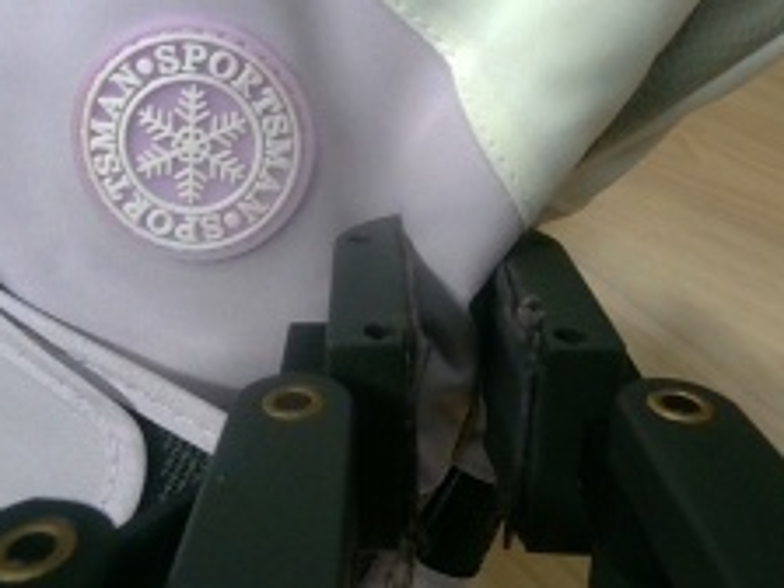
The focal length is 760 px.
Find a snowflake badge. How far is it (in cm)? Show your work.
Pixel: (194, 141)
Endpoints: (194, 26), (194, 250)
Apparent size = 250 - 26 = 224 px
Real size ≈ 2.8 cm
Distance from the camera = focal length × real size / apparent size = 760 × 2.8 / 224 = 9.5 cm
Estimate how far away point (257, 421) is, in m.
0.07
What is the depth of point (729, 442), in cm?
6.5
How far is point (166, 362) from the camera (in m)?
0.11
